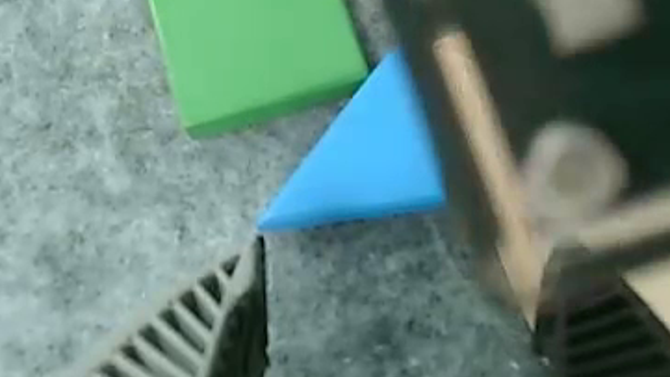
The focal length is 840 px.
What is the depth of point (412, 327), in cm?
13.7
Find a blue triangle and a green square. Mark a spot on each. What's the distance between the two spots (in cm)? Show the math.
Blue triangle: pixel (372, 168), depth ≈ 13.0 cm
Green square: pixel (247, 8), depth ≈ 14.1 cm
Gap in the image plane ≈ 3.3 cm
Depth gap = 14.1 - 13.0 = 1.1 cm
Distance = sqrt(gap in the image plane^2 + depth gap^2) = sqrt(3.3^2 + 1.1^2) = 3.5 cm
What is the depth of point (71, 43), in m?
0.145
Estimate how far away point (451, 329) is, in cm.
13.8
